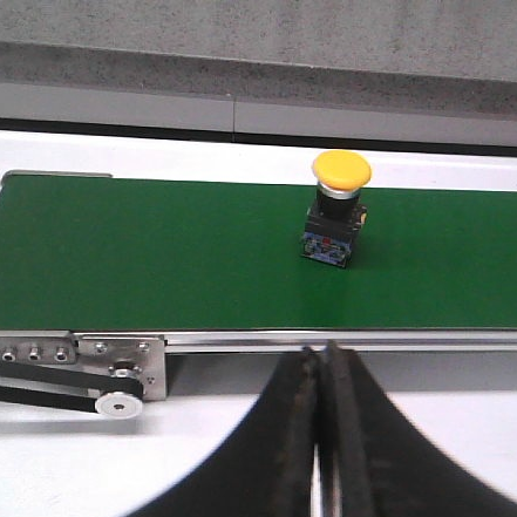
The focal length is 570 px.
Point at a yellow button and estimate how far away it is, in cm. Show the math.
Position in the image: (344, 170)
Opposite edges: (313, 170), (371, 170)
Apparent size = 371 - 313 = 58 px
Actual size ≈ 3.6 cm
Distance = focal length · actual size / apparent size = 570 · 3.6 / 58 = 35.4 cm
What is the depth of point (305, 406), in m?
0.09
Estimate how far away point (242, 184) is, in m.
0.46
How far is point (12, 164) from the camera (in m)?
0.55
